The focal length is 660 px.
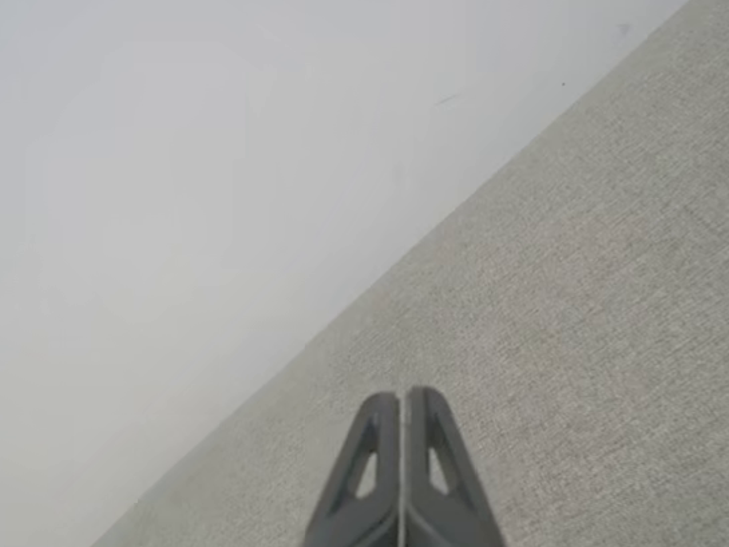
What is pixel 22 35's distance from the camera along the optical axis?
0.574m

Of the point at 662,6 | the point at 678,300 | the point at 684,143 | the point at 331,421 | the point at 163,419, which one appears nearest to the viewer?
the point at 678,300

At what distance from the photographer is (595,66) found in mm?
589

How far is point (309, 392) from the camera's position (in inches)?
16.86

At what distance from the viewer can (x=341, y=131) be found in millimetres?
617

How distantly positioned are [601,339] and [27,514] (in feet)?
2.665

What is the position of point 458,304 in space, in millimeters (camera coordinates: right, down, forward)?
(50, 16, 353)

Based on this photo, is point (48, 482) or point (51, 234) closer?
point (51, 234)

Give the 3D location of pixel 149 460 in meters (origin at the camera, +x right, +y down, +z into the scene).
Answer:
(-0.255, 0.221, 0.789)

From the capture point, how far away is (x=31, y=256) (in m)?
0.668

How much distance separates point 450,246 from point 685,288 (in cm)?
18.5

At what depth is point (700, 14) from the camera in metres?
0.377

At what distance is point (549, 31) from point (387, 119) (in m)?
0.160

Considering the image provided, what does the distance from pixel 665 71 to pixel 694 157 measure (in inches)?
3.77

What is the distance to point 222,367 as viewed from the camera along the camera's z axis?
73.2 centimetres

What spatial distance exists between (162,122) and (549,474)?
499 millimetres

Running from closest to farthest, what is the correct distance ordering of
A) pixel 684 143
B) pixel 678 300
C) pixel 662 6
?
pixel 678 300 < pixel 684 143 < pixel 662 6

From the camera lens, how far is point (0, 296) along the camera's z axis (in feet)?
2.253

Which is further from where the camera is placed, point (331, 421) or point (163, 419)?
point (163, 419)

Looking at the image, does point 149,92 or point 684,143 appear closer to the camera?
point 684,143

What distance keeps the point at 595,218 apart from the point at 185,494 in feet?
1.157

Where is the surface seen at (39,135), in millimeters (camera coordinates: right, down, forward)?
(-295, -125, 614)

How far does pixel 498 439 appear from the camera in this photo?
0.261m
